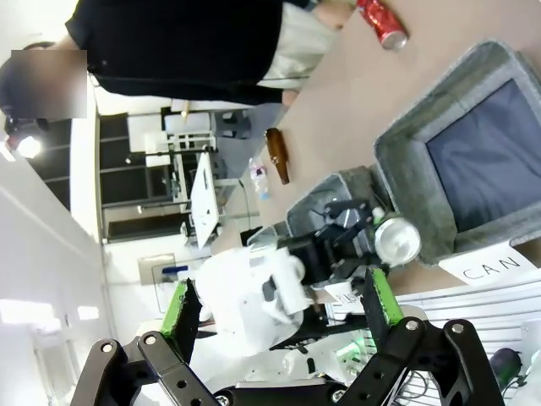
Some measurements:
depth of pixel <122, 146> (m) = 5.714
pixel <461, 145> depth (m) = 0.405
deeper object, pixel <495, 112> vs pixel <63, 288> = pixel <63, 288>
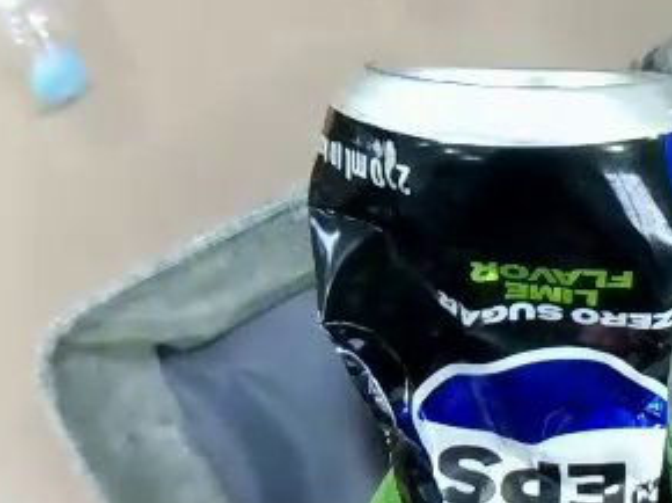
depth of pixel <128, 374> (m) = 0.432
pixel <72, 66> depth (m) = 0.466
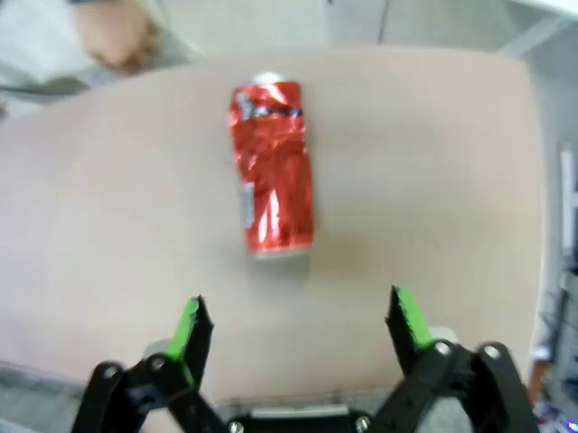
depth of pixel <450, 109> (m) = 0.256
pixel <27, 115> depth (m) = 0.278
